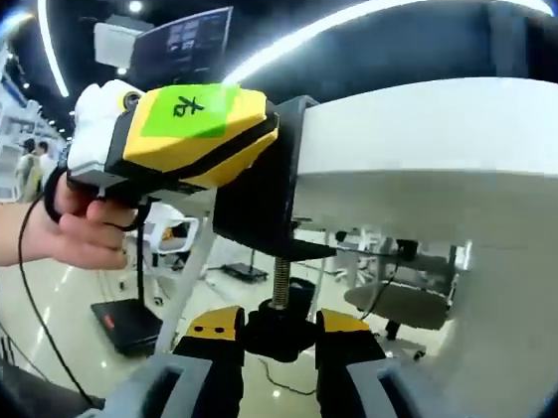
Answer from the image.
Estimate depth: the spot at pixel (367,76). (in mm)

2331 mm.

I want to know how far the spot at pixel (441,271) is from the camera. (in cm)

84.5 cm.

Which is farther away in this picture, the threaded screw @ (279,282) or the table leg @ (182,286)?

The table leg.

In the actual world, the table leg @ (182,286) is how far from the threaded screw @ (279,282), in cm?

73.1 cm.

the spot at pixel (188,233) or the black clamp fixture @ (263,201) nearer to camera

The black clamp fixture @ (263,201).

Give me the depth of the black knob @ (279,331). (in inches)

3.5 in.

